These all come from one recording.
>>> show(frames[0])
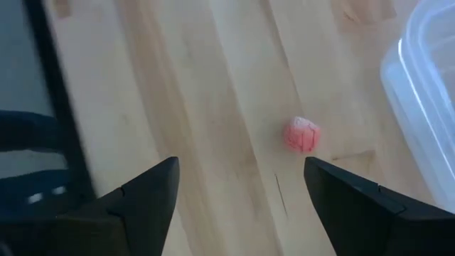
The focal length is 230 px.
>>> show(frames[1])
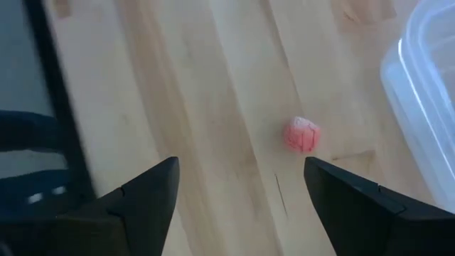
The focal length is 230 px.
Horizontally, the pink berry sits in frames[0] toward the right.
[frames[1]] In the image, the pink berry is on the right.
